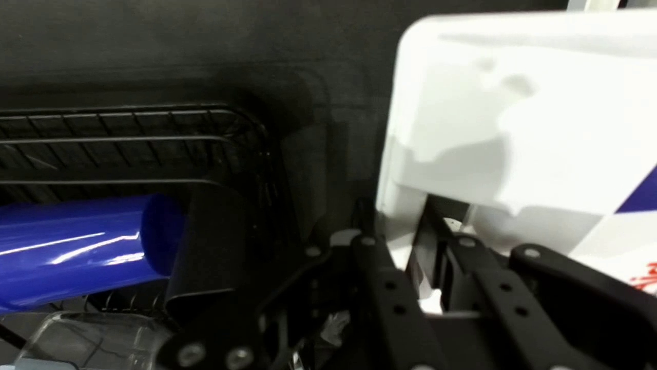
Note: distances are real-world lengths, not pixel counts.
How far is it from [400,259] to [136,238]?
0.195 m

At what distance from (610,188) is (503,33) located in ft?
0.209

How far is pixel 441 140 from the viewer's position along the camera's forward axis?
120 mm

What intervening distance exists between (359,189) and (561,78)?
10.51 inches

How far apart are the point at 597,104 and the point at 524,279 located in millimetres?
55

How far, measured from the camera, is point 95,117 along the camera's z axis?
25.7 centimetres

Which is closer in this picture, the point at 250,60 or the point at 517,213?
the point at 517,213

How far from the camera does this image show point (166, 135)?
0.863 feet

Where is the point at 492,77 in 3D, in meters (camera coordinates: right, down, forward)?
(0.045, -0.030, 0.104)

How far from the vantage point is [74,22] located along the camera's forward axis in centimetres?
26.3

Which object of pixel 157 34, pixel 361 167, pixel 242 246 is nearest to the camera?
pixel 242 246

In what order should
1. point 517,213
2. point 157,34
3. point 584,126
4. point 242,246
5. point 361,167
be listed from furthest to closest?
point 361,167 > point 157,34 > point 242,246 > point 517,213 > point 584,126

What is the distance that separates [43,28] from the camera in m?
0.268

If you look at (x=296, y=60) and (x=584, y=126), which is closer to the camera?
(x=584, y=126)

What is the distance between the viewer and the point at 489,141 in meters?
0.117

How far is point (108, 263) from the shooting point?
0.270 m

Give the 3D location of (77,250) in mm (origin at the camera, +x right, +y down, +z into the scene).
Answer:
(-179, 46, 268)

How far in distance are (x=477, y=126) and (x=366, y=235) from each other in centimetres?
5.0

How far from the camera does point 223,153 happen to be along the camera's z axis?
264 mm

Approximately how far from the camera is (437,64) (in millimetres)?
105

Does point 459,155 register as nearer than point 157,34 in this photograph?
Yes

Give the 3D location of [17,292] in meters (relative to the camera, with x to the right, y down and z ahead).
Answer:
(-0.224, 0.076, 0.271)
